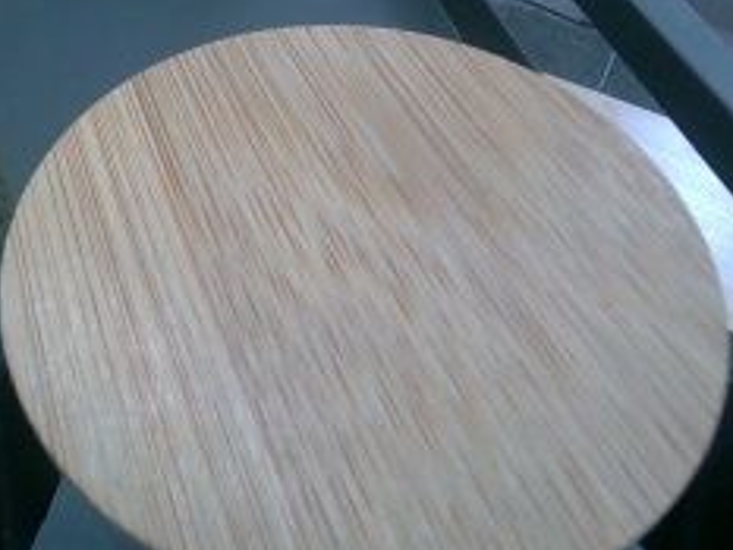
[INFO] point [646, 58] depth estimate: 152 mm
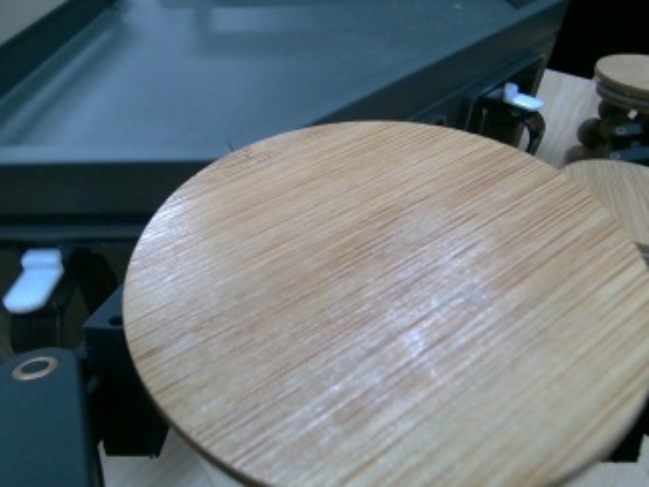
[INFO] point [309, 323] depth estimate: 66 mm
